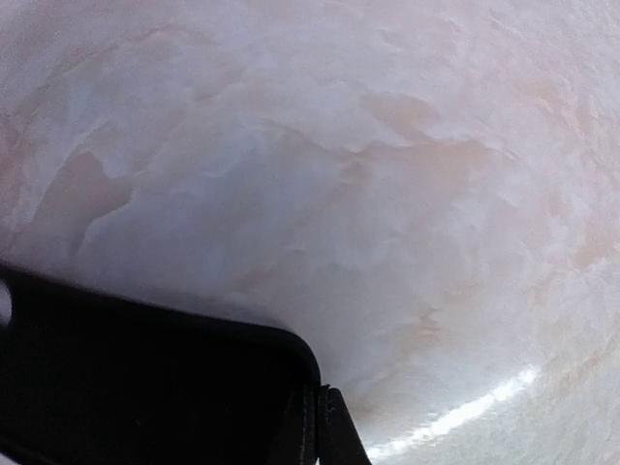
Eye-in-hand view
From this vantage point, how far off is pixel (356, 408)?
101 mm.

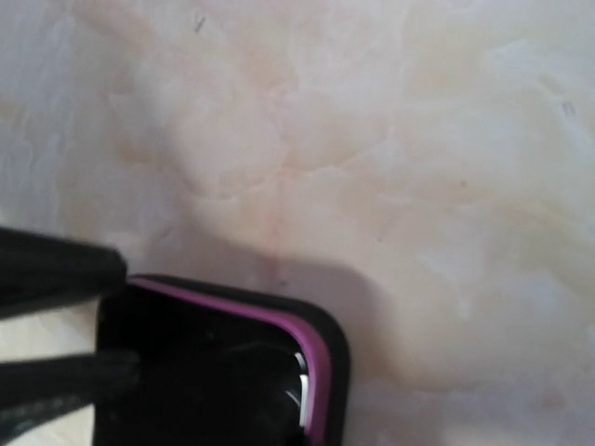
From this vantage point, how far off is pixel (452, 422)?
98 mm.

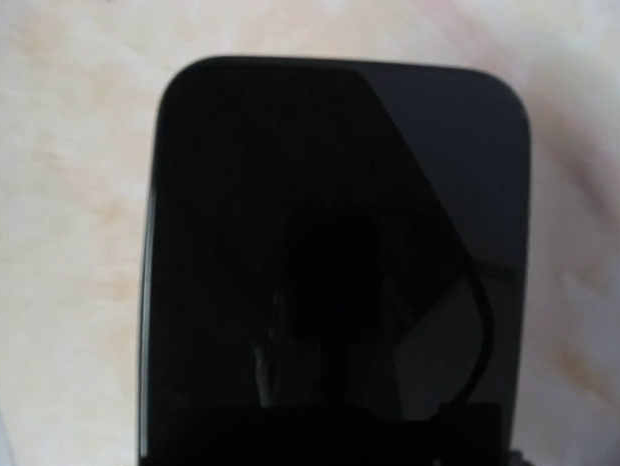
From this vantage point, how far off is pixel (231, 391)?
87 mm.

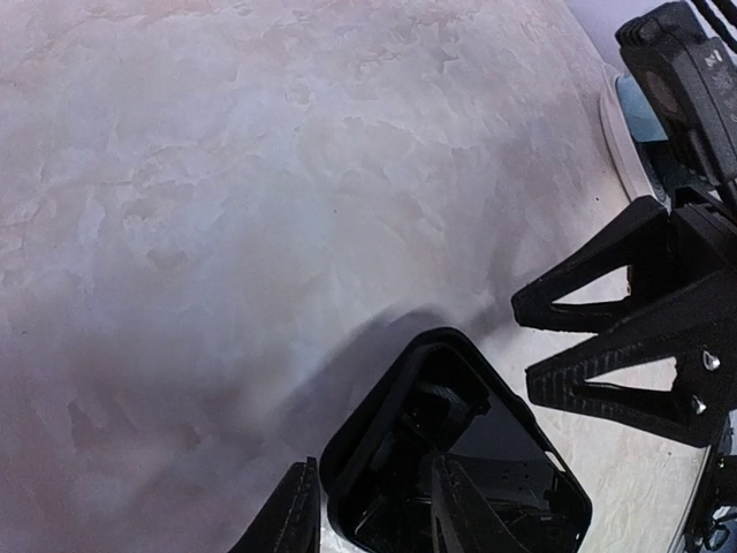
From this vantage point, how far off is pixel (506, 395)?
152 mm.

